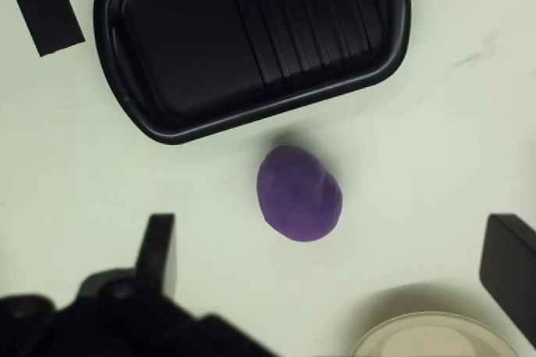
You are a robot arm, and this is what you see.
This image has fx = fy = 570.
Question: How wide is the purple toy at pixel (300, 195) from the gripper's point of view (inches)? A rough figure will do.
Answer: About 3 inches across.

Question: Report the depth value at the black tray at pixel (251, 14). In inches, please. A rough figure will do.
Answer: I'd estimate 19 inches.

